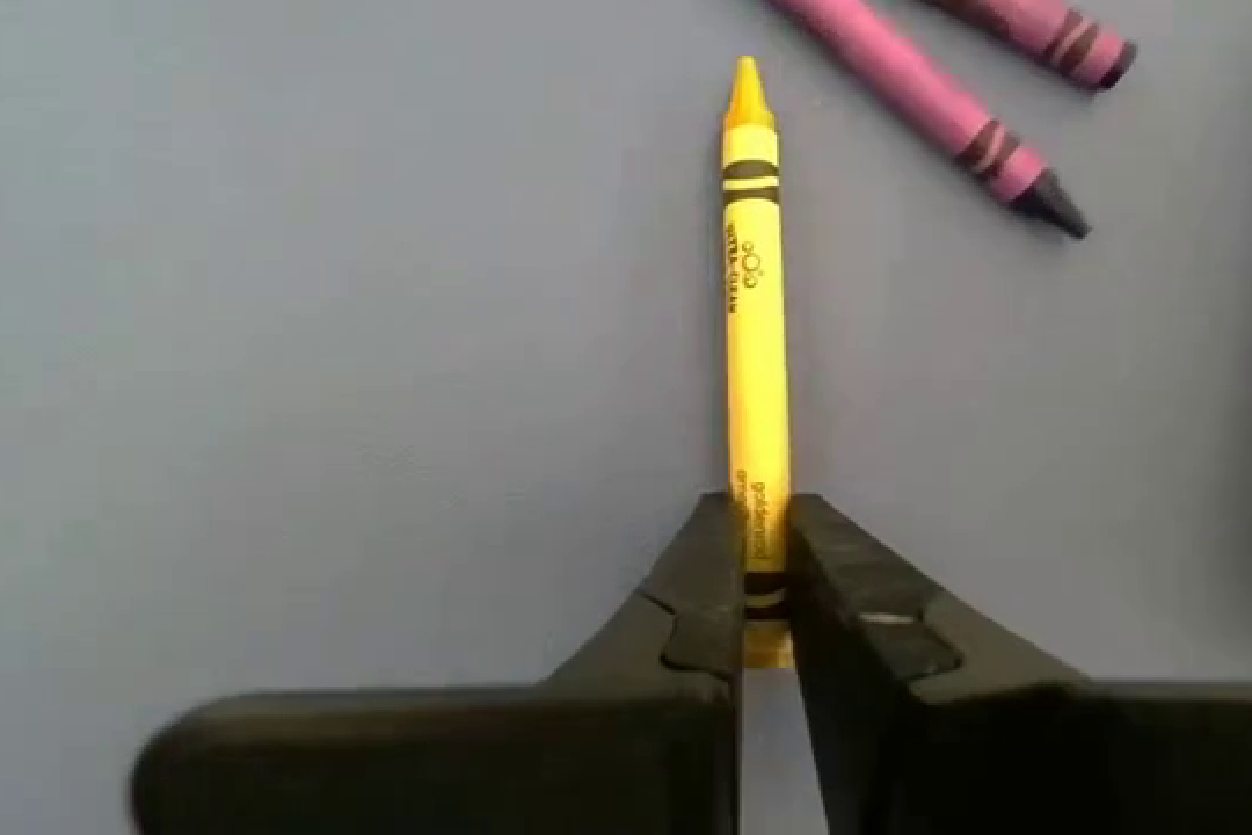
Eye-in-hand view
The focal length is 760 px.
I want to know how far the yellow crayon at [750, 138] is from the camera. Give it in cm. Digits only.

11.2

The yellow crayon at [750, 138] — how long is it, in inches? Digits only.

3.6

